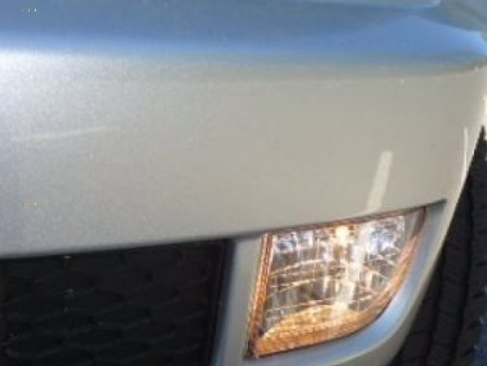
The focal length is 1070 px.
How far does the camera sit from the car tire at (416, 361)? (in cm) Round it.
Measured from the camera, the car tire at (416, 361) is 134 cm away.
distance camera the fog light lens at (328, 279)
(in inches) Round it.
Seen from the camera, the fog light lens at (328, 279) lies at a depth of 42 in.
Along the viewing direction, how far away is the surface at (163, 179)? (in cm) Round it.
Along the camera's viewing axis, the surface at (163, 179) is 91 cm out.
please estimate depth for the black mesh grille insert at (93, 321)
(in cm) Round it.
From the lens, the black mesh grille insert at (93, 321) is about 98 cm away.
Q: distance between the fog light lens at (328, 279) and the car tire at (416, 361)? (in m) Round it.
The distance separating the fog light lens at (328, 279) and the car tire at (416, 361) is roughly 0.30 m.
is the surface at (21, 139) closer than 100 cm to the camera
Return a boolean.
true
